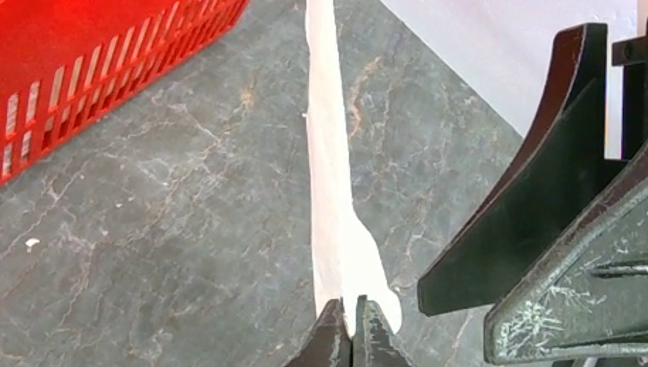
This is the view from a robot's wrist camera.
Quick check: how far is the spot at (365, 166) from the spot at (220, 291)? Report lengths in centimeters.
Roughly 20.1 cm
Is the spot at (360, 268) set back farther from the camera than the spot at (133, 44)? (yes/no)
No
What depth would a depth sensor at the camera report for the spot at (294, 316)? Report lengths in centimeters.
Roughly 45.7 cm
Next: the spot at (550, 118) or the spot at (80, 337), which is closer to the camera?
The spot at (550, 118)
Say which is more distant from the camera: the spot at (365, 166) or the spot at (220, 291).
The spot at (365, 166)
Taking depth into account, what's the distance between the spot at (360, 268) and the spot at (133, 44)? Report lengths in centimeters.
Roughly 34.4 cm
